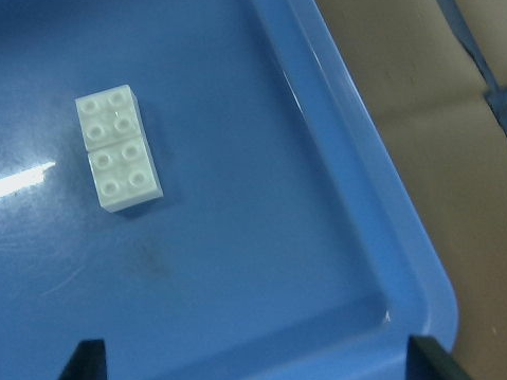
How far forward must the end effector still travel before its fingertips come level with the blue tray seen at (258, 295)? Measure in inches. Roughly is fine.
about 4 in
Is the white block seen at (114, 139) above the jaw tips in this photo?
yes
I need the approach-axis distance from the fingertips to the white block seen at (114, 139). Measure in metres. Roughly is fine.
about 0.12 m
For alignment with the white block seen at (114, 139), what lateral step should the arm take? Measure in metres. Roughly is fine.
left: 0.07 m
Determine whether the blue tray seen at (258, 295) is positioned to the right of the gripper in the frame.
yes
